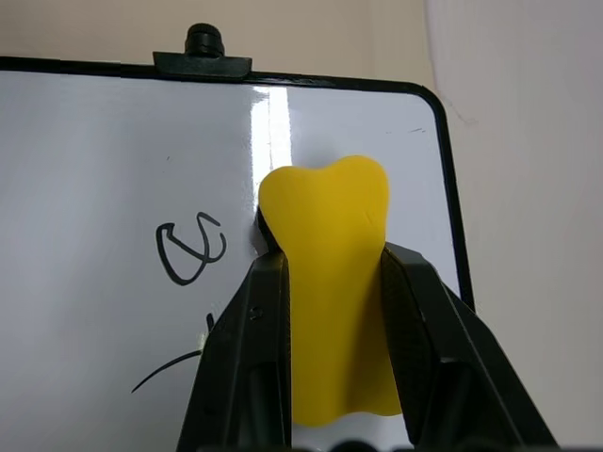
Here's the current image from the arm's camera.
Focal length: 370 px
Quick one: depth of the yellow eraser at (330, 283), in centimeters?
About 9.6 cm.

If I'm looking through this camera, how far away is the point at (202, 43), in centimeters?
12.0 cm, roughly.

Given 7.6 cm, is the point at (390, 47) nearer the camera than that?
no

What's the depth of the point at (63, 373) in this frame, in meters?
About 0.099 m.

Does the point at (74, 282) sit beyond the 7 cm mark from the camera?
yes

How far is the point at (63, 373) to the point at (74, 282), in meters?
0.024 m or so.

